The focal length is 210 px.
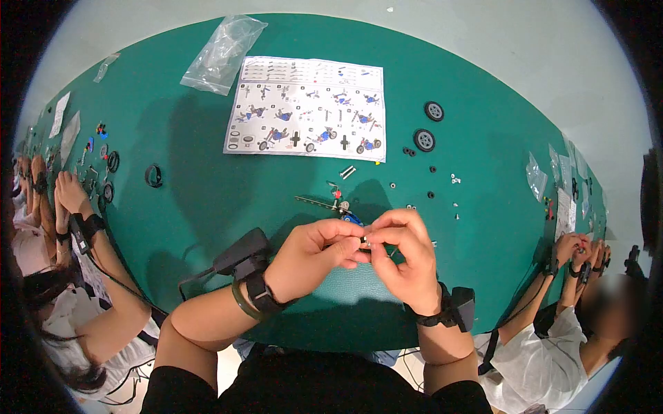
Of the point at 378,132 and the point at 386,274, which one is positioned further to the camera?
the point at 378,132

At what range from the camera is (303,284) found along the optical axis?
0.665 ft

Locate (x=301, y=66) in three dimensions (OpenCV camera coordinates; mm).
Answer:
(-51, -213, 284)

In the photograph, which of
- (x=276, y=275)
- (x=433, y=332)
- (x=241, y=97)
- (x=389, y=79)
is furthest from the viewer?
(x=389, y=79)

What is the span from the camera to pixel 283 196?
27.6cm

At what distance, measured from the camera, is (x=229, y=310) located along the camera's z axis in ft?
0.679

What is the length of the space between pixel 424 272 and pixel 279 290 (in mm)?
153

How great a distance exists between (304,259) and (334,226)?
5.0cm

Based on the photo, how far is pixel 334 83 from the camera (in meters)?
0.295

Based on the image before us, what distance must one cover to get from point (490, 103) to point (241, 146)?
486 millimetres

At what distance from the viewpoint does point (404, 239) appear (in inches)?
7.91

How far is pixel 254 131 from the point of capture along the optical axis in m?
0.271

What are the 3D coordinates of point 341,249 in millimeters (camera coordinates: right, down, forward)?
(8, 49, 219)

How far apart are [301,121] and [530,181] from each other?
50.8 cm

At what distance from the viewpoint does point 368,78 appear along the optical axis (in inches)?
11.77

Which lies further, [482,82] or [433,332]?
[482,82]

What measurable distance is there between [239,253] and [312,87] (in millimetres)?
256

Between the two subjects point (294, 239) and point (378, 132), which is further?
point (378, 132)

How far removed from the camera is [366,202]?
0.957 ft

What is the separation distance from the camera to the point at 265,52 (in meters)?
0.284

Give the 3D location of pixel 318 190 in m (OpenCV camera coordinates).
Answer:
(-0.020, -0.016, 0.284)

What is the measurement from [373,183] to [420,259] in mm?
131

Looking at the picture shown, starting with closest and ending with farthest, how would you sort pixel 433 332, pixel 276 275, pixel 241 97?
pixel 276 275, pixel 433 332, pixel 241 97
